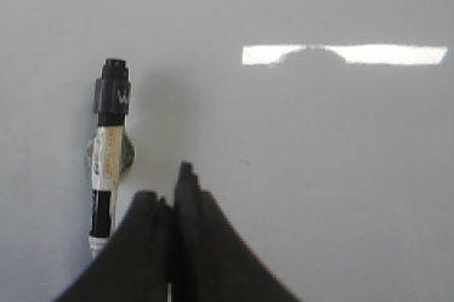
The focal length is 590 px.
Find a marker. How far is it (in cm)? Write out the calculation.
Position in the image: (109, 149)
Edges: (91, 156), (120, 159)
Apparent size = sqrt((120 - 91)^2 + (159 - 156)^2) = 29 px
Actual size: about 1.8 cm
Depth = focal length * actual size / apparent size = 590 * 1.8 / 29 = 36.6 cm
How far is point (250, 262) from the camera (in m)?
0.092
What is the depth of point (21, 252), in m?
0.388
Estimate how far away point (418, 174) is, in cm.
37.1
